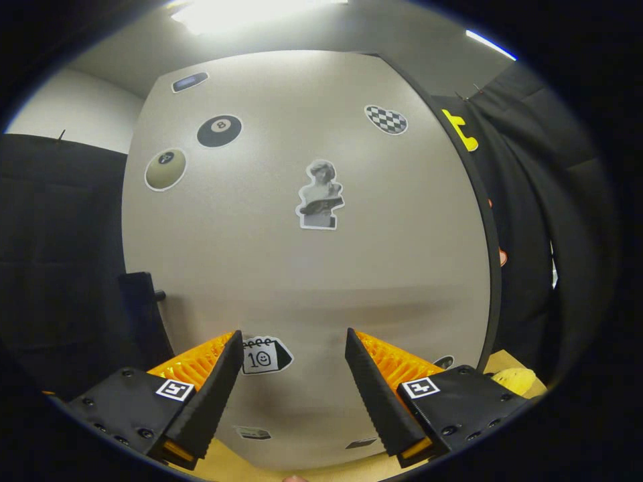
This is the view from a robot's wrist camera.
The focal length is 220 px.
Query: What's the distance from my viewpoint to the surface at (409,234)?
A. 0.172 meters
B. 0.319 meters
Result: A. 0.172 meters
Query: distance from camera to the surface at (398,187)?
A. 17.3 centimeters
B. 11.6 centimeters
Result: A. 17.3 centimeters
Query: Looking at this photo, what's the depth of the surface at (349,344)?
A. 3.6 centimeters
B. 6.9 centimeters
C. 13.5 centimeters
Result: C. 13.5 centimeters
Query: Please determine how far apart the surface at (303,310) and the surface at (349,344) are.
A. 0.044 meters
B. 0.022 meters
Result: A. 0.044 meters
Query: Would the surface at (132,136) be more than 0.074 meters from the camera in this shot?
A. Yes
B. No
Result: A. Yes
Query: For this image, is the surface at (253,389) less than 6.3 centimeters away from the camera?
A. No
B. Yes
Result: A. No
